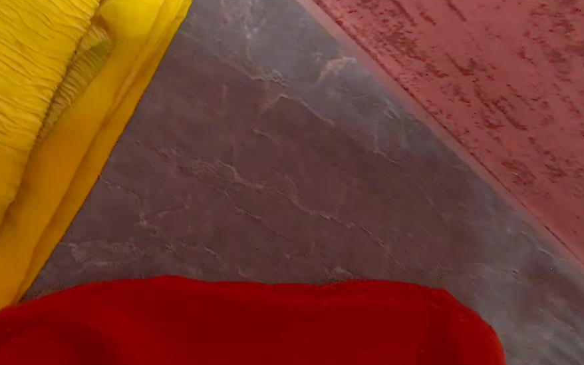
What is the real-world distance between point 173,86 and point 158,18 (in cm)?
4.5

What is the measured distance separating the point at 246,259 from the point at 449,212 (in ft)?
0.801

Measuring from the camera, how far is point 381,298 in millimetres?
401

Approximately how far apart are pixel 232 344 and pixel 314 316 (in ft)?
0.248

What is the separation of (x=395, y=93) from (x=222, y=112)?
0.625 ft

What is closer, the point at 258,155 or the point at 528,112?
the point at 258,155

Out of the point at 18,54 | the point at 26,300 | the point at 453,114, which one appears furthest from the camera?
the point at 453,114

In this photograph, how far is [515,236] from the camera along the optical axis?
0.566 metres

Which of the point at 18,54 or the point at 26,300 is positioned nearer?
the point at 18,54

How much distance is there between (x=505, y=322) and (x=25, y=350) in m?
0.490

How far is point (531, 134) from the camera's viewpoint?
50.7 cm

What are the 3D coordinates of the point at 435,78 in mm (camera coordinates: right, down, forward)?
(122, -87, 479)

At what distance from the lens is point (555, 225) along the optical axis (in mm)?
619

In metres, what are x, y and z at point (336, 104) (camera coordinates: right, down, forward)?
(0.031, -0.059, 0.410)

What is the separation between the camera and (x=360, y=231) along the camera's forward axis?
16.29 inches

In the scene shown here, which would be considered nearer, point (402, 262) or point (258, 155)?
point (258, 155)

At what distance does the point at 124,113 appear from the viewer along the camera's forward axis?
27.7 centimetres

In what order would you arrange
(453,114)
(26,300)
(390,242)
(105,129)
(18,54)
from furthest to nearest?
(453,114)
(390,242)
(105,129)
(26,300)
(18,54)

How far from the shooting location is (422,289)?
44.0 centimetres

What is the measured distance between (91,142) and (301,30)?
205 millimetres

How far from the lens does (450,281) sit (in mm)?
487

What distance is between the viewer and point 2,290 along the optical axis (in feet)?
0.689

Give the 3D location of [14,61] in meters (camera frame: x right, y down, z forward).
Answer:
(-0.138, -0.059, 0.204)
